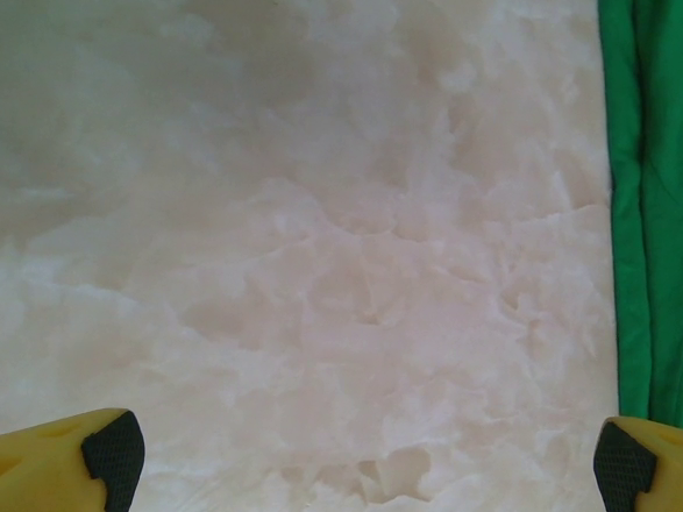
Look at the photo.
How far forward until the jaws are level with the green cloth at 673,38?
0.250 m or so.
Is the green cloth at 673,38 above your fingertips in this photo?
Yes.
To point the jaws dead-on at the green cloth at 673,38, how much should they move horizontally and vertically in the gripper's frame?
It's 0.190 m to the right and 0.077 m up in the gripper's frame.
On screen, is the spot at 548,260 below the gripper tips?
No.
